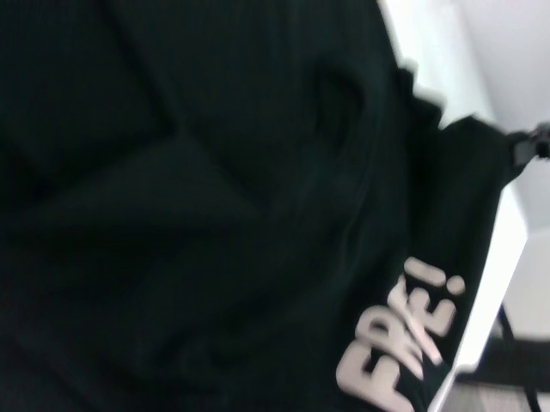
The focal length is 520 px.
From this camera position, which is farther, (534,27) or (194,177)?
(534,27)

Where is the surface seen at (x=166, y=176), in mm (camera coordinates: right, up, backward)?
(-52, 17, -264)

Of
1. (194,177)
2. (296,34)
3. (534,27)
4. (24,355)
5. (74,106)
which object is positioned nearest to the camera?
(24,355)

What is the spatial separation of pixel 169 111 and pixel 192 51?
0.046 metres

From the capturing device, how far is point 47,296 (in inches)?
8.07

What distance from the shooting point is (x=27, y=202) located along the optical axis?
206 millimetres

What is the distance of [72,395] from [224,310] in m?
0.092

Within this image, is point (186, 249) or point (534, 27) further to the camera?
point (534, 27)

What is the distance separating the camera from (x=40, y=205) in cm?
20.9

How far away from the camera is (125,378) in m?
0.221

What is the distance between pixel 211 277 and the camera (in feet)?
0.902

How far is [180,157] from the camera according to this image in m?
0.274

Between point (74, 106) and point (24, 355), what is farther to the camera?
point (74, 106)

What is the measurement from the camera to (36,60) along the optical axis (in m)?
0.224

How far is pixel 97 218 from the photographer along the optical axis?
228 millimetres

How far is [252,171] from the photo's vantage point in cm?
31.7

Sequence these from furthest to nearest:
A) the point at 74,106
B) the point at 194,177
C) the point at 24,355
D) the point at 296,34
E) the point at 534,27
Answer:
1. the point at 534,27
2. the point at 296,34
3. the point at 194,177
4. the point at 74,106
5. the point at 24,355

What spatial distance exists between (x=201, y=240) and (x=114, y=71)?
94 mm

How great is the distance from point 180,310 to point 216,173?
0.080 m

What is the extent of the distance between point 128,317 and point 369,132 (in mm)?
279

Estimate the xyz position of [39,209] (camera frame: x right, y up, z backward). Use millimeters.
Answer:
(-91, 0, -209)

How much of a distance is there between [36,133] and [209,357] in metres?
0.130

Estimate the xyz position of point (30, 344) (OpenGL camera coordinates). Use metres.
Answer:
(-0.088, -0.050, -0.195)
